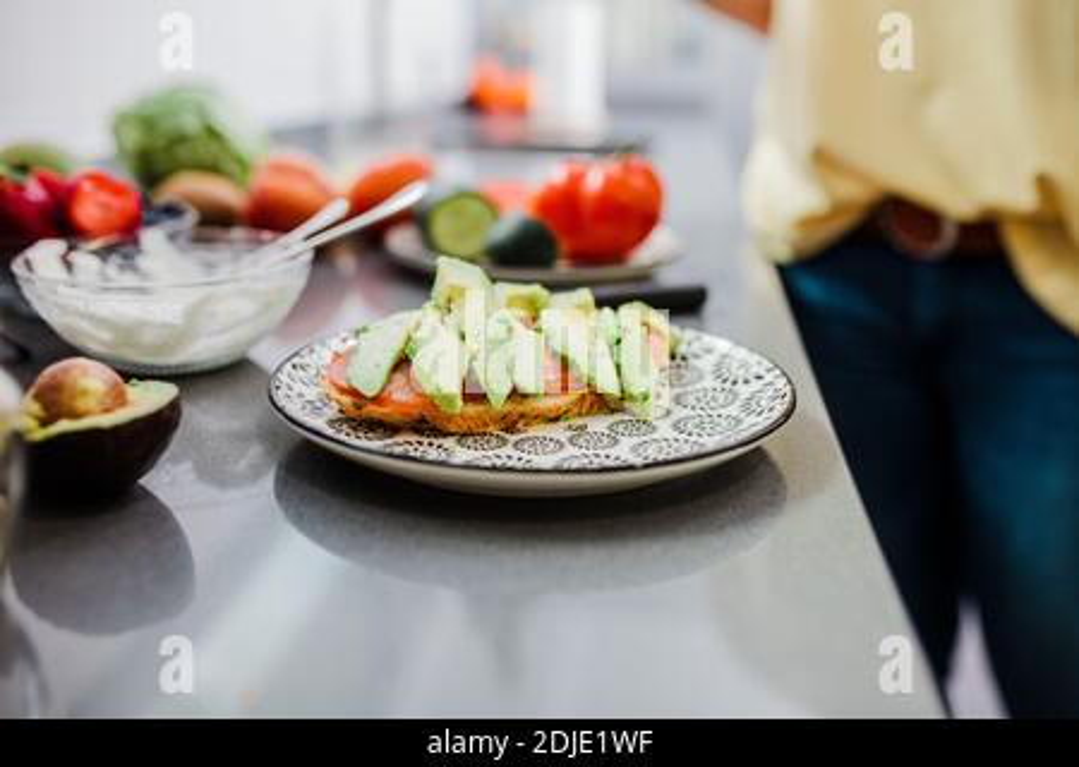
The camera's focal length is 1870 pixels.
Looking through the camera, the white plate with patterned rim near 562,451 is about 0.76 m away.
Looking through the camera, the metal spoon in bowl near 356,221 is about 0.93 m away.
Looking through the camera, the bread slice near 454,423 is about 0.77 m away.
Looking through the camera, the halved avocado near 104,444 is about 0.73 m away.
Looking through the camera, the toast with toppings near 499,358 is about 0.78 m away.
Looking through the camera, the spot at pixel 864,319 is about 1.18 m away.
